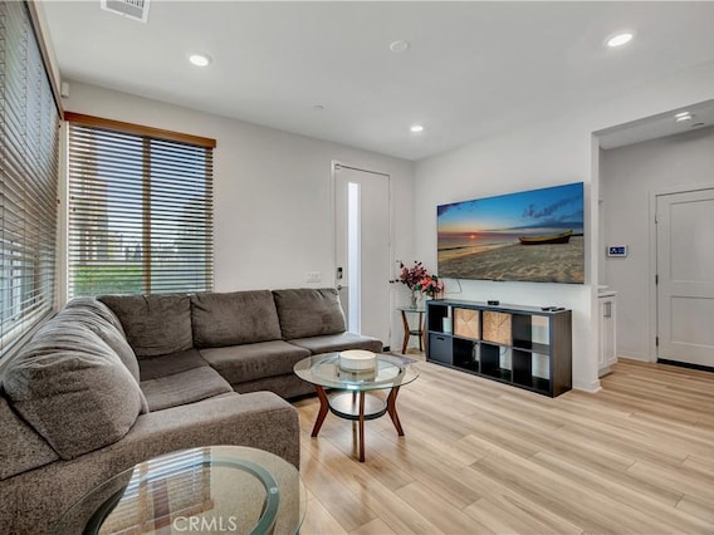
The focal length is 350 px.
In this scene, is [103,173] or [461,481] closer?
[461,481]

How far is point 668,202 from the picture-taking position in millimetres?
4214

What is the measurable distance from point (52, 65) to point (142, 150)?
2.82 ft

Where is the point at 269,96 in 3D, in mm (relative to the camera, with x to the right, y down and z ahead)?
(-764, -1490, 3037)

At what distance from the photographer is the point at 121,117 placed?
292cm

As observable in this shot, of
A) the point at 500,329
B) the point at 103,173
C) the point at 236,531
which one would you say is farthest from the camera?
the point at 500,329

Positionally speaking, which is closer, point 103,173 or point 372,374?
point 372,374

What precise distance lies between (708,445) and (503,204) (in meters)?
2.46

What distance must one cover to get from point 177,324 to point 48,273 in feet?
3.09

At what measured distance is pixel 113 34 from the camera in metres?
2.18

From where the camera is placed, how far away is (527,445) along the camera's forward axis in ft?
7.73

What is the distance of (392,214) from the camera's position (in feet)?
15.8

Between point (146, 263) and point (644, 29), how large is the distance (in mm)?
3998

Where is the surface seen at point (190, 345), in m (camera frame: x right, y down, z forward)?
(-1.42, 0.67, 2.95)

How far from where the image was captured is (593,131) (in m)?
3.30

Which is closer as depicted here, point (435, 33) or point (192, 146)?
point (435, 33)

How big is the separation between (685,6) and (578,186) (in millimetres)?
1432

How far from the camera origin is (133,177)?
3.00 meters

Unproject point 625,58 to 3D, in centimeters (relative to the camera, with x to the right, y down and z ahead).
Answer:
(190, -149, 260)

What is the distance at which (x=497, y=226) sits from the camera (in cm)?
393

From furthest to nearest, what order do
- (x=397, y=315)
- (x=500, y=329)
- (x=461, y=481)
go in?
(x=397, y=315) > (x=500, y=329) > (x=461, y=481)

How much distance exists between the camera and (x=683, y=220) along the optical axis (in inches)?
161

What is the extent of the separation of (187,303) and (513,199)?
11.0 feet
